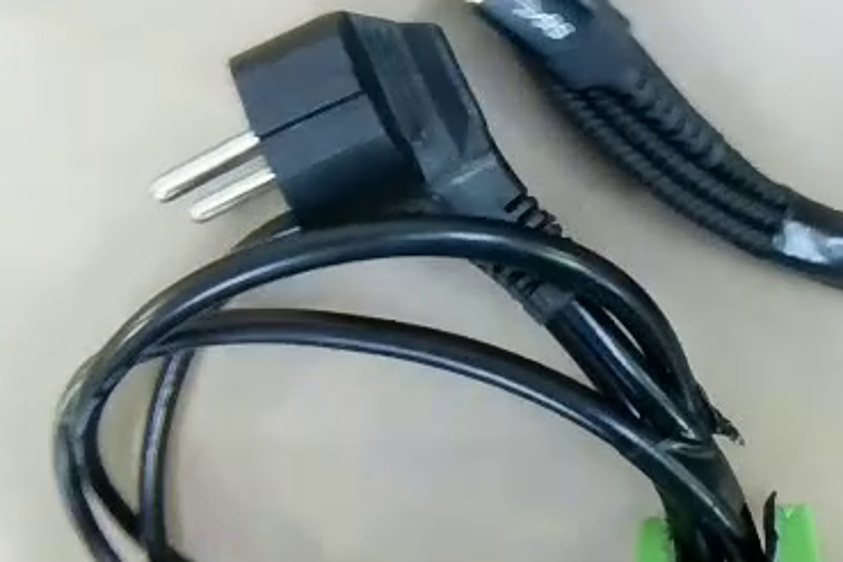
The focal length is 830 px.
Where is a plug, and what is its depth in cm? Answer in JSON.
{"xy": [366, 124], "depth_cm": 12.0}
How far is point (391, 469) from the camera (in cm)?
17.9
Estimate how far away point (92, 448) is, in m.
0.184
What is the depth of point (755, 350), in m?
0.156
